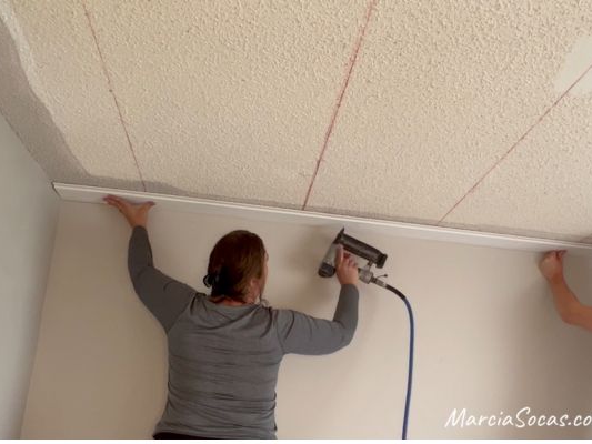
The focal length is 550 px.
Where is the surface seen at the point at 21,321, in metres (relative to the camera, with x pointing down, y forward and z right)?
(0.30, 1.65, -0.83)

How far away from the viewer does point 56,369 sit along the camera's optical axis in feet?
5.76

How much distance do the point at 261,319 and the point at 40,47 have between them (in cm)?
88

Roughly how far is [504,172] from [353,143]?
0.44 metres

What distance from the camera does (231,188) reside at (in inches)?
69.3

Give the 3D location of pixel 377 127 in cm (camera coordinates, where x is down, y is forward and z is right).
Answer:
(-23, 130, 19)

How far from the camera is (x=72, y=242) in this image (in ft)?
6.10

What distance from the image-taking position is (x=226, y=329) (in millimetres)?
1499

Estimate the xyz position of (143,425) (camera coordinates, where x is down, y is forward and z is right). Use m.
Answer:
(0.66, 1.75, -0.49)

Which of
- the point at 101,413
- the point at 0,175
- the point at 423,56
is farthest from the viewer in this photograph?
the point at 101,413

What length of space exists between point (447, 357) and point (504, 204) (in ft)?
1.98

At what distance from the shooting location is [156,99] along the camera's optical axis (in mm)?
1253

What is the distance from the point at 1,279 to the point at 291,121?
2.98ft

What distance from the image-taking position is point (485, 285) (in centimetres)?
206

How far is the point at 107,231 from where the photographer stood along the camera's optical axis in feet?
6.15

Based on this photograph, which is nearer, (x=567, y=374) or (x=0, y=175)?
(x=0, y=175)

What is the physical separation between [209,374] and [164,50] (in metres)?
0.87

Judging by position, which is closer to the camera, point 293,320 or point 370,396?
point 293,320

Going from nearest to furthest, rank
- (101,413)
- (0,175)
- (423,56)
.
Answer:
(423,56), (0,175), (101,413)

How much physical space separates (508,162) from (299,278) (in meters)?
0.82

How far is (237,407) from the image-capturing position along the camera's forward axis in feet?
4.90

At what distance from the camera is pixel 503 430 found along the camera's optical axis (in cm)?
195
